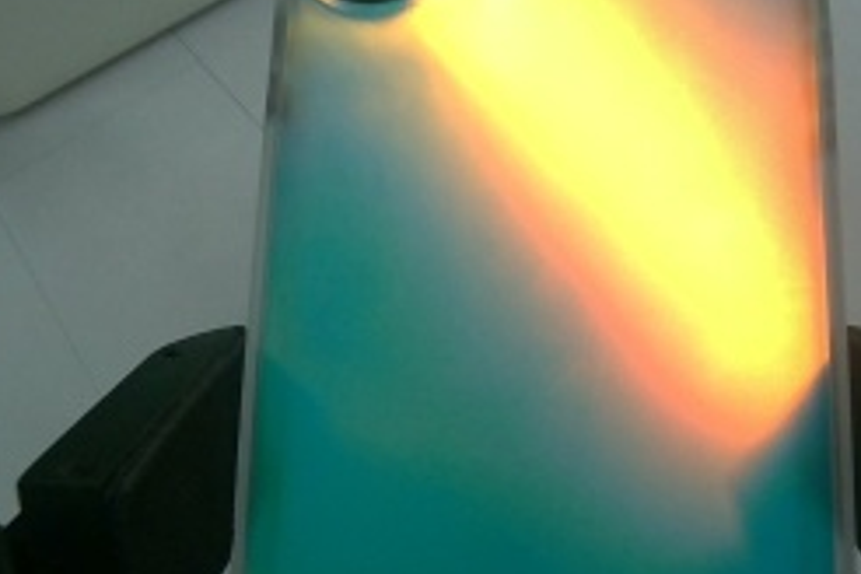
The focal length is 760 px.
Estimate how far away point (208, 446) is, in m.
0.076
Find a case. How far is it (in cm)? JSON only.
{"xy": [551, 351], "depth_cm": 8.0}
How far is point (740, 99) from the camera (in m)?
0.085
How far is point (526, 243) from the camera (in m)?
0.081
